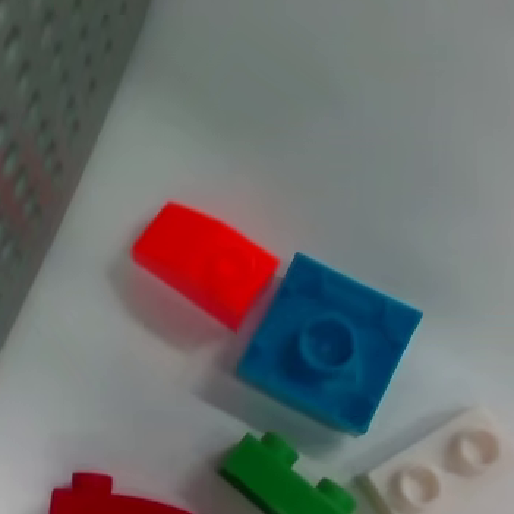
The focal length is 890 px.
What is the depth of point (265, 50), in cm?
23.7
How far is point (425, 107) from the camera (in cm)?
23.2
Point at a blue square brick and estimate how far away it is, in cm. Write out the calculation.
Location: (325, 349)
Opposite edges: (266, 316), (391, 376)
Apparent size = √((391 - 266)² + (376 - 316)²) = 139 px
Actual size ≈ 3.1 cm
Depth = focal length × actual size / apparent size = 890 × 3.1 / 139 = 19.8 cm
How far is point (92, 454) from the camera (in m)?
0.209
